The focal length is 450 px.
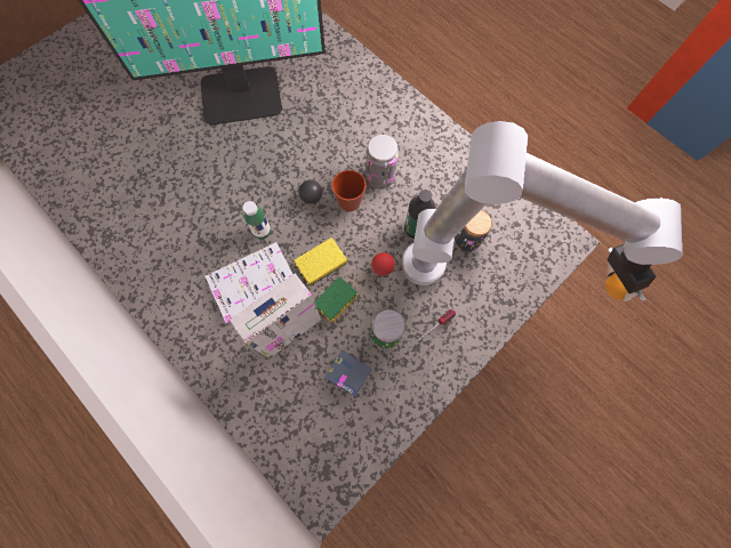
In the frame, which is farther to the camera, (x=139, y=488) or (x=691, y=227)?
(x=691, y=227)

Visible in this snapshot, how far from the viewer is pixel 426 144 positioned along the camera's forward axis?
1.239 m

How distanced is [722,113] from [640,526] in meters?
1.597

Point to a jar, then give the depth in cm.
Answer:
[380,161], 106.5 cm

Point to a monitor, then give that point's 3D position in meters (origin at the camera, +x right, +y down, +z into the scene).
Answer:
(213, 45), at (-0.374, -0.562, 1.093)

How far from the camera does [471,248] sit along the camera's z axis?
111.8cm

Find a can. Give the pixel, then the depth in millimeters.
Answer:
(387,328), 968 millimeters

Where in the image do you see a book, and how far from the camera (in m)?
(248, 280), 1.095 m

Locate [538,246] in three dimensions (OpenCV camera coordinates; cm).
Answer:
(44.7, -7.2, 115.0)

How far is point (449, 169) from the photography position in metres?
1.215

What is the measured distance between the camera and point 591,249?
1.149 meters

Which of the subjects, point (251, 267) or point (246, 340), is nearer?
point (246, 340)

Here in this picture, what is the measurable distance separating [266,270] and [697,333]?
1690 mm

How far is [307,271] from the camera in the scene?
1.093 m

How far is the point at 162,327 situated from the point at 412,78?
1.636m

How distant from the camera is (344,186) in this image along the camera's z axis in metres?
1.160

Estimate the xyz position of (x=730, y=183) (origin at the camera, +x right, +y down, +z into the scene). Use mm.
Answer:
(1599, -398, 1952)

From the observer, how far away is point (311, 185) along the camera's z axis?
1.126 metres

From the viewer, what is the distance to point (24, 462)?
5.159ft

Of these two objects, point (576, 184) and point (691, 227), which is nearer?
point (576, 184)

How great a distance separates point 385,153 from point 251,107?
453 mm
